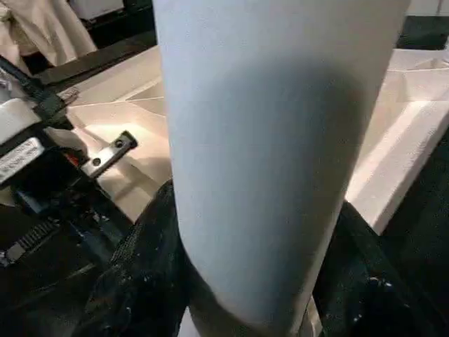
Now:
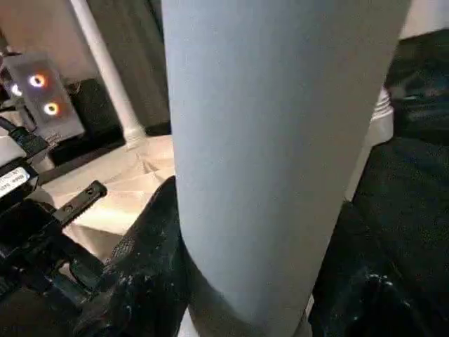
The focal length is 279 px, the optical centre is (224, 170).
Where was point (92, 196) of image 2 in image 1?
[122, 150]
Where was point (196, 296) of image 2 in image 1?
on the gripper
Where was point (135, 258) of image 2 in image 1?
on the gripper
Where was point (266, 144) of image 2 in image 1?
out of view
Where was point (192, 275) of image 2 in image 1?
on the gripper
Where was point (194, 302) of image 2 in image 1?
on the gripper
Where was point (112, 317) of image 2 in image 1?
on the gripper
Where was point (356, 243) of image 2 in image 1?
on the gripper
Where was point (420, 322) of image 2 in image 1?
on the gripper
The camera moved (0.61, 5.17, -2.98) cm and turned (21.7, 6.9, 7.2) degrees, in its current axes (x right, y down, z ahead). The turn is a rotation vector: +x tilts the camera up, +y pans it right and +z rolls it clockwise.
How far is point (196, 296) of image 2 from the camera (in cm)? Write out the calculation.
In image 1: it moves with the camera, so can't triangulate
Depth by eye ≈ 7.5 cm
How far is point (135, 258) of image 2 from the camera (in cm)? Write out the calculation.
In image 1: it moves with the camera, so can't triangulate
Depth by eye ≈ 6.1 cm
